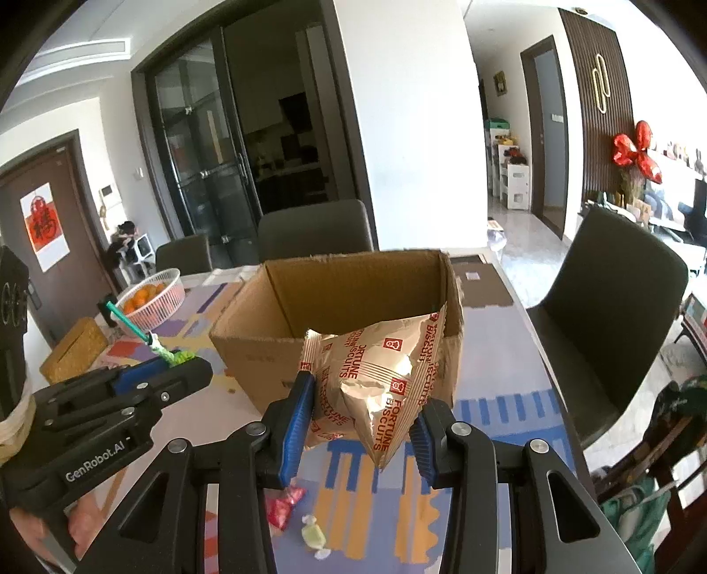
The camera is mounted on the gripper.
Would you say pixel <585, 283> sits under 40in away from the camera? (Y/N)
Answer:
Y
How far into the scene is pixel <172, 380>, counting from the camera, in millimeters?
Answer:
Around 113mm.
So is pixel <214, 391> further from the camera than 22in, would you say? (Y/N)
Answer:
N
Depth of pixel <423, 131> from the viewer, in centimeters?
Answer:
I'd say 107.2cm.
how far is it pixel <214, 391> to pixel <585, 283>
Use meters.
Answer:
Just about 0.832m.
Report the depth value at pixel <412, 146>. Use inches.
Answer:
Roughly 44.3in from the viewpoint.
